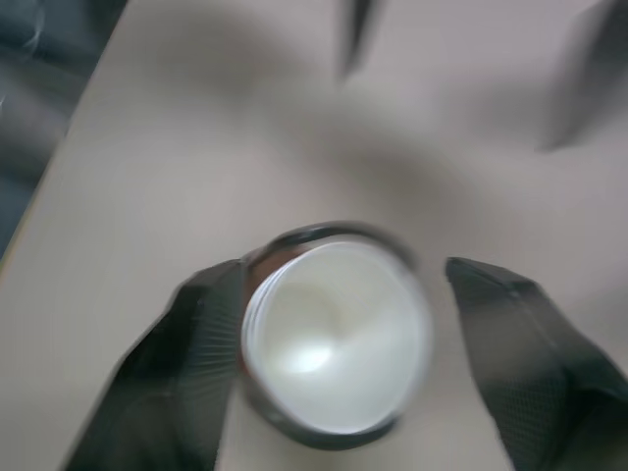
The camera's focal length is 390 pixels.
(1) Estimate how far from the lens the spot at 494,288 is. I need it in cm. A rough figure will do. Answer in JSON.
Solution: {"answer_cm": 8}
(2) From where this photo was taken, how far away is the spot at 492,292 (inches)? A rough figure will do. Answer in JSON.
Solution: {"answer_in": 3}
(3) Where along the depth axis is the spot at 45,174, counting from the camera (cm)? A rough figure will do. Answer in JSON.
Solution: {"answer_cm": 26}
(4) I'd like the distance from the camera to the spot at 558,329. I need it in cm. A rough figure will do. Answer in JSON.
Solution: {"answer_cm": 6}
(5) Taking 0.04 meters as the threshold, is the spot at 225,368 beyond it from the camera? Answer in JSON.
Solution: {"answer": true}
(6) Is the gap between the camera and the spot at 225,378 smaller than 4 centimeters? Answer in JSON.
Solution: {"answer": false}
